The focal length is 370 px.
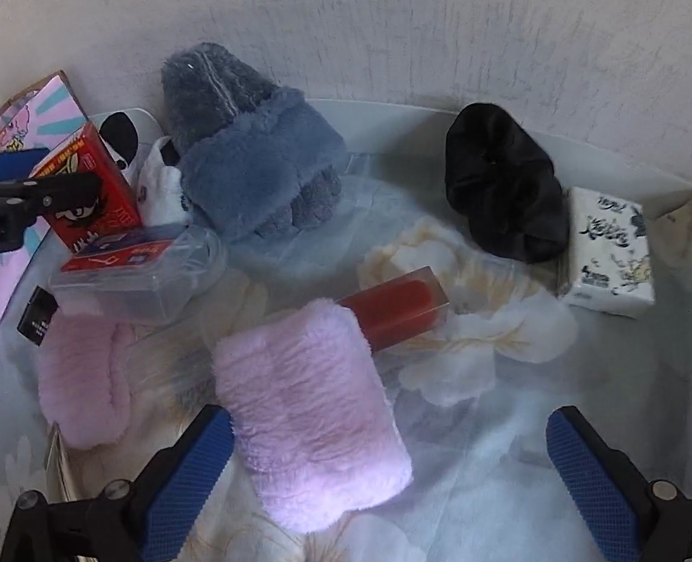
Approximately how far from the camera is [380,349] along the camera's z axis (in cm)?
15.1

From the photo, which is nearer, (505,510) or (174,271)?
(505,510)

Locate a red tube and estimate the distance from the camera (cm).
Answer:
(400, 307), 14.4 cm

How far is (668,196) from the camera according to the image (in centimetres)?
14.2

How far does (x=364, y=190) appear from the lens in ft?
0.655

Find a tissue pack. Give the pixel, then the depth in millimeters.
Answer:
(609, 252), 136 millimeters

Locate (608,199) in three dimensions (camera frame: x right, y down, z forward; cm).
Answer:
(13.1, -4.3, 15.1)

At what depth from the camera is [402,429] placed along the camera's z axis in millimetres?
134

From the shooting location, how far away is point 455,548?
0.105 meters

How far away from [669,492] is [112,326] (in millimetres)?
217

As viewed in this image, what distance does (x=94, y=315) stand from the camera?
0.506 feet

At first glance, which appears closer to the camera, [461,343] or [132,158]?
[461,343]

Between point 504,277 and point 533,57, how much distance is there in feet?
0.345

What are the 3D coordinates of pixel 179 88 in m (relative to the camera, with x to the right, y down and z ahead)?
(-0.084, -0.094, 0.153)

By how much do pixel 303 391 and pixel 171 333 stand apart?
0.338 feet

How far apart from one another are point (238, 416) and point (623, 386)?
15.4cm

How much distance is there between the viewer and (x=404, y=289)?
0.481 feet

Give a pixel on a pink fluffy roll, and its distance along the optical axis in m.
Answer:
[314,410], 0.100 m

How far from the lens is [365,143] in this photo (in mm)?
208

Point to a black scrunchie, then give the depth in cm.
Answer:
[502, 198], 14.4 cm
